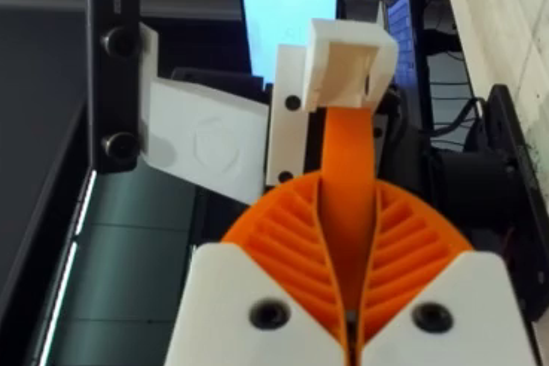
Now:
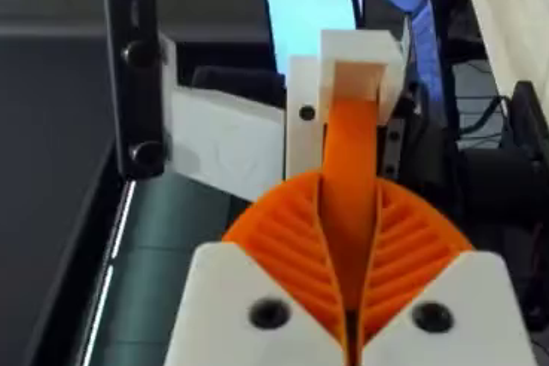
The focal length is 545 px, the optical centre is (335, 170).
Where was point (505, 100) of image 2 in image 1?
[480, 102]
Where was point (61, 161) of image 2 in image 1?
[23, 137]
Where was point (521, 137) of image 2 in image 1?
[496, 142]
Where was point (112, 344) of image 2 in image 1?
[75, 322]
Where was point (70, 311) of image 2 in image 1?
[33, 291]
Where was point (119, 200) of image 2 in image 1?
[84, 178]
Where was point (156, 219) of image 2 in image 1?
[123, 197]
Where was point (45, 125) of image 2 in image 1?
[6, 99]
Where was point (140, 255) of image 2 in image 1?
[105, 233]
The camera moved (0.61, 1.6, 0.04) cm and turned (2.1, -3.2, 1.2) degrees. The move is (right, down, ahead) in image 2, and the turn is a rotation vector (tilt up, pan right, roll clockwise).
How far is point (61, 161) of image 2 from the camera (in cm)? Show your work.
In image 1: (23, 137)
Lens distortion: small
With the camera's turn undone = (23, 137) rotated by (-2.1, 3.2, -1.2) degrees = (62, 164)
Disparity in y = 164 − 161 = 3 px, too small to triangulate
Depth ≈ 281.6 cm
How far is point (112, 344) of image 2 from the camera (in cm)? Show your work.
In image 1: (75, 322)
Lens distortion: small
With the camera's turn undone = (75, 322) rotated by (-2.1, 3.2, -1.2) degrees = (112, 345)
Disparity in y = 345 − 344 = 1 px, too small to triangulate
Depth ≈ 323.2 cm
